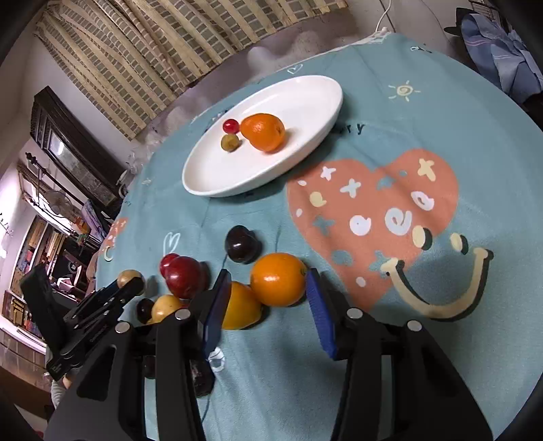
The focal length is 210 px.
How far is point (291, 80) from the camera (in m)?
0.293
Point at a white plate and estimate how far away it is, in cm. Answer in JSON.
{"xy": [306, 103], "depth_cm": 26.7}
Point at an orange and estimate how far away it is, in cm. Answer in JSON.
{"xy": [278, 274], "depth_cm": 12.4}
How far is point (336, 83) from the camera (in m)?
0.211
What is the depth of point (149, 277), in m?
0.260
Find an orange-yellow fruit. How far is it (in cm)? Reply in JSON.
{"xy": [244, 311], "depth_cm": 13.2}
